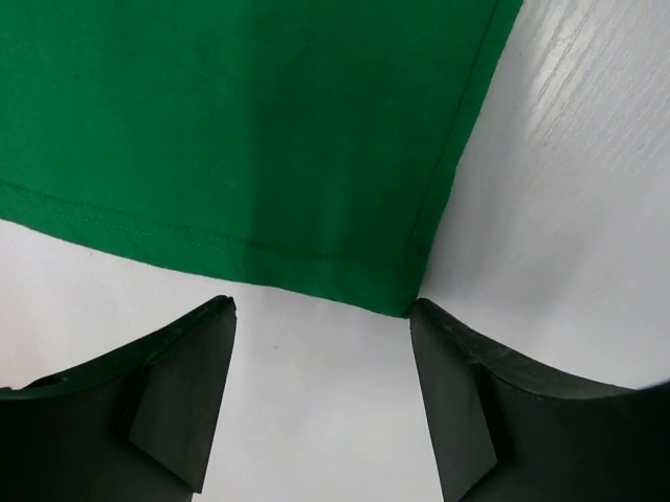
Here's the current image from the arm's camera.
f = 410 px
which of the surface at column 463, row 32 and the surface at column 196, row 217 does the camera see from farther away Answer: surface at column 196, row 217
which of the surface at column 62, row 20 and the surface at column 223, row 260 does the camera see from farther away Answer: surface at column 223, row 260
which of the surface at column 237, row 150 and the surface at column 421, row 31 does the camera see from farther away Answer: surface at column 237, row 150
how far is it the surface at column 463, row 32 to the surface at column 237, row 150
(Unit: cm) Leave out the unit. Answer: 7.4
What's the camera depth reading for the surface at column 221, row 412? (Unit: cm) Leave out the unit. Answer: 24.0
